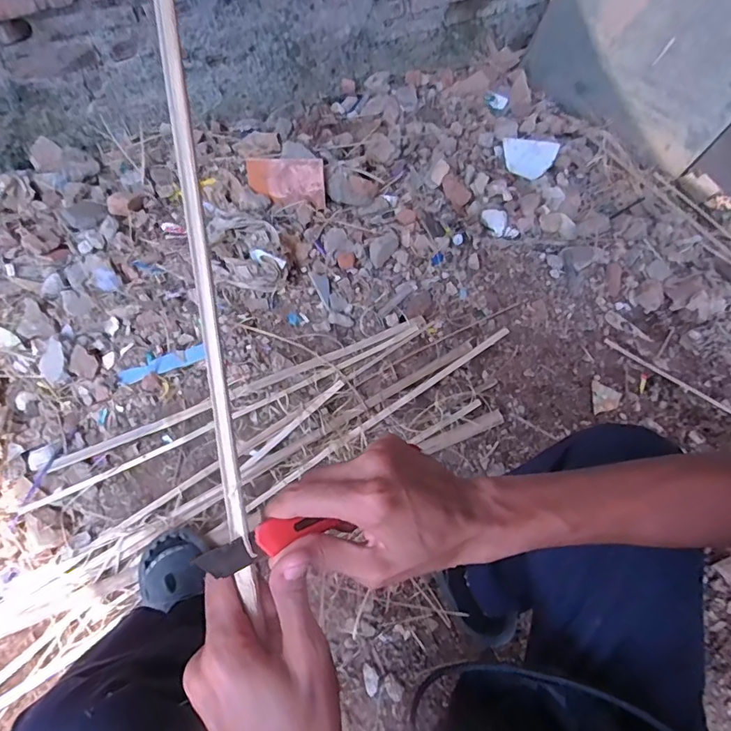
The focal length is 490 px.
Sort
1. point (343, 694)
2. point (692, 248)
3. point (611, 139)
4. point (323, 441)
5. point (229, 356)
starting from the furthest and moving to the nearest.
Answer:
1. point (611, 139)
2. point (692, 248)
3. point (229, 356)
4. point (323, 441)
5. point (343, 694)

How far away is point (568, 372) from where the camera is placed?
1106 millimetres

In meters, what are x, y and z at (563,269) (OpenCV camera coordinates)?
(0.495, -0.240, 1.231)

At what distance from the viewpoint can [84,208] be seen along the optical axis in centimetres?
121.0

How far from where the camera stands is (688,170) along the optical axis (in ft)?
4.34

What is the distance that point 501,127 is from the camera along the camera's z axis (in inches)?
57.99

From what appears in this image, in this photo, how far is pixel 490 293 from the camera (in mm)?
1199

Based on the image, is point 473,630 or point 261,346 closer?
point 473,630

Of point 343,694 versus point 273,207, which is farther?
point 273,207

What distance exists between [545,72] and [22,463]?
1.84 meters

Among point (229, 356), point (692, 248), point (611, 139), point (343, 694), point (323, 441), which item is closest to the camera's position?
point (343, 694)

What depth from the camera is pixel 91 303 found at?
109.7 centimetres

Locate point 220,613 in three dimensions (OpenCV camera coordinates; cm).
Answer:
(-8.5, 14.4, 28.6)

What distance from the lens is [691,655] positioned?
42.9cm

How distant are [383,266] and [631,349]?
61.6 centimetres

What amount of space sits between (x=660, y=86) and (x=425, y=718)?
159.2 centimetres

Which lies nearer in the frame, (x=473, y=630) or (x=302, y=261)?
(x=473, y=630)

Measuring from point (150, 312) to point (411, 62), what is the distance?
1119mm

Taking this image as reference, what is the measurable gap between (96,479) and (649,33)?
1.70 meters

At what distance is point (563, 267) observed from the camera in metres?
1.23

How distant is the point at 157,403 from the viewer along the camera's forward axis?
40.81 inches

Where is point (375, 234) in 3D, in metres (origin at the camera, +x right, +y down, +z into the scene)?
(0.025, -0.329, 1.239)

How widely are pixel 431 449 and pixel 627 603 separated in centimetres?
56.0
